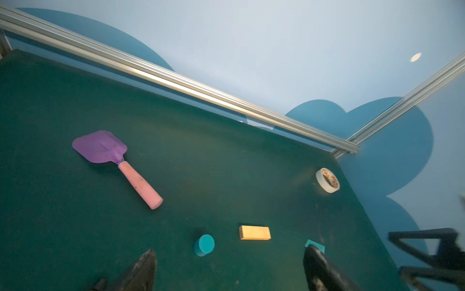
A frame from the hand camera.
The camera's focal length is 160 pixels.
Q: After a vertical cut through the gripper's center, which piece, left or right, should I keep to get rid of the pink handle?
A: right
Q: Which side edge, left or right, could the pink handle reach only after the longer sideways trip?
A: right
